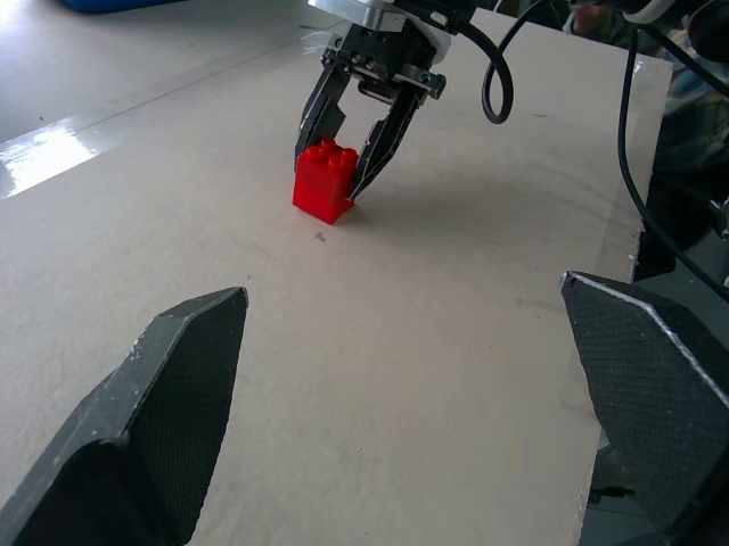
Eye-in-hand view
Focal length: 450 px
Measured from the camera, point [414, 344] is 22.3 centimetres away.
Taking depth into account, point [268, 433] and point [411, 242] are 14.2 centimetres apart.
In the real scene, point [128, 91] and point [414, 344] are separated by 29.4 centimetres, point to point.
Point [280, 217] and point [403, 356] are 12.0 centimetres apart.
